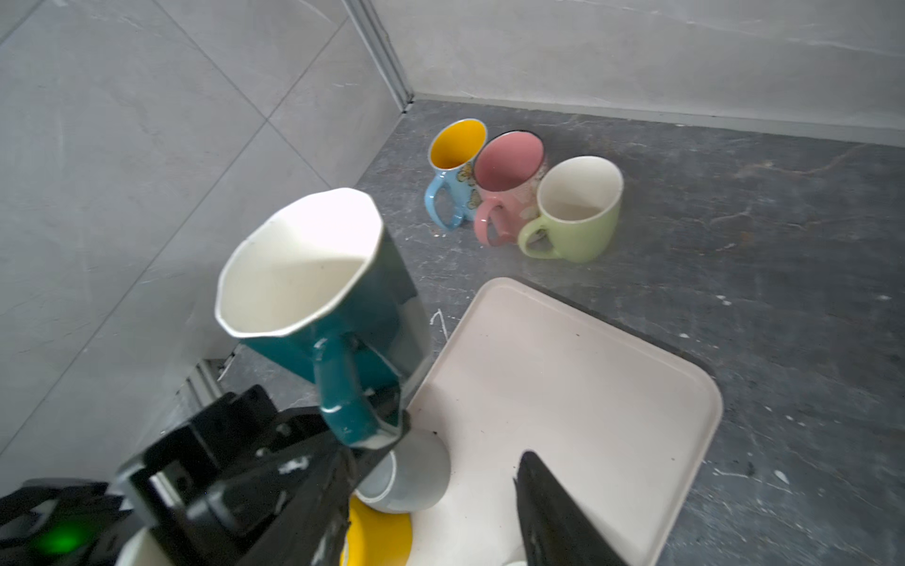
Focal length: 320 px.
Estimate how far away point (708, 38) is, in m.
0.37
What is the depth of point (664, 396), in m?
0.32
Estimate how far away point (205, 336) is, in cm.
65.4
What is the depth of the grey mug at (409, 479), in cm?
33.7
